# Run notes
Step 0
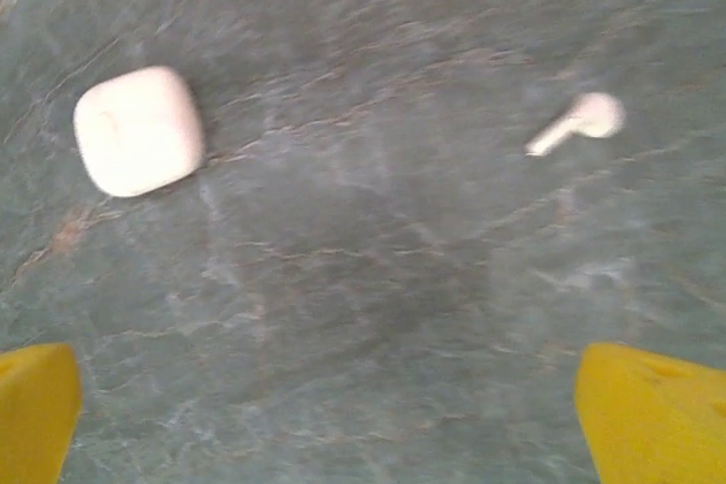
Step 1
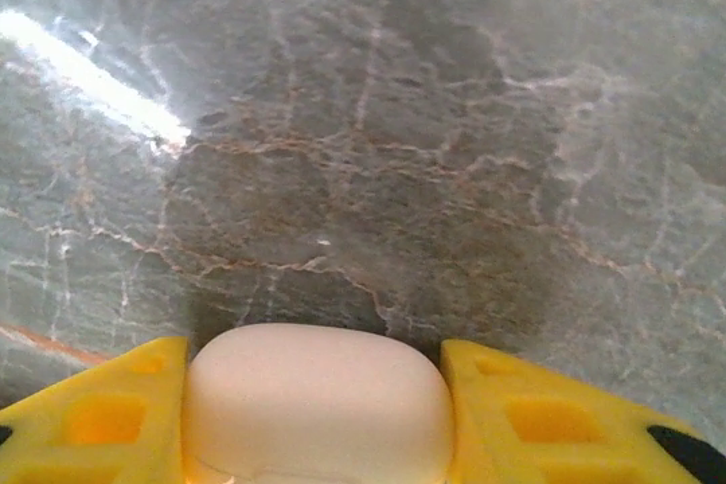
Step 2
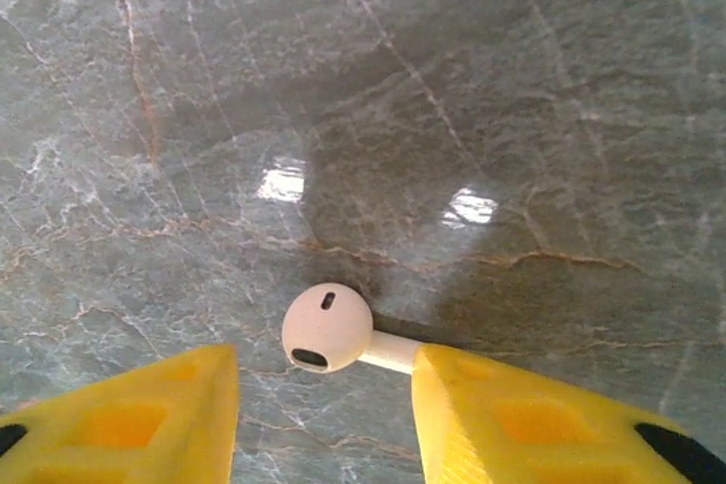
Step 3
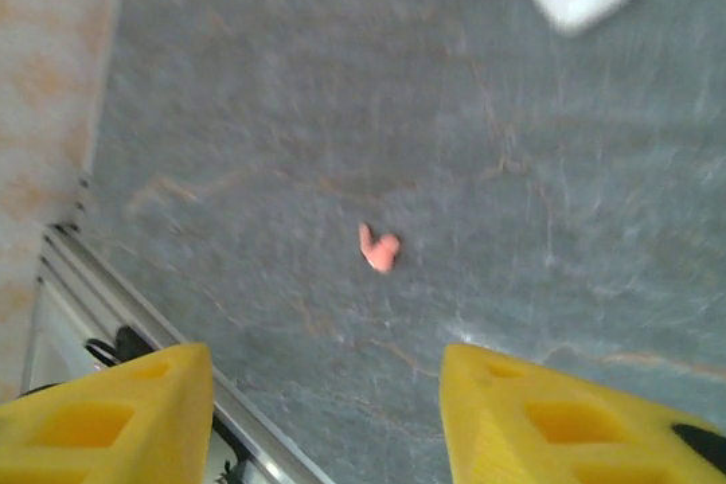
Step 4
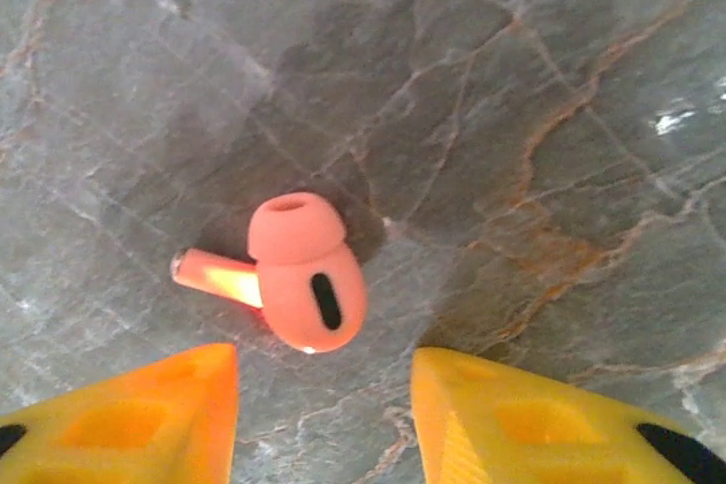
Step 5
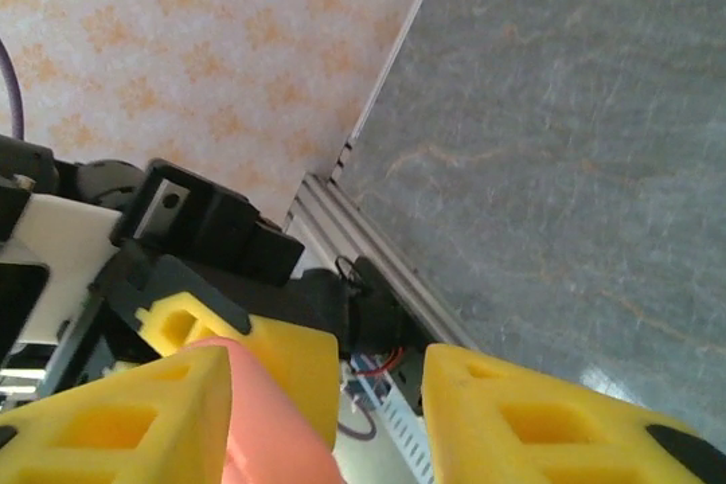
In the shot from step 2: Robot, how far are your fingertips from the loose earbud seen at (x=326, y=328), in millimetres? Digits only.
8
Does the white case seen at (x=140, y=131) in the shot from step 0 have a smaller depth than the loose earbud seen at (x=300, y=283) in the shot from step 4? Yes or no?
no
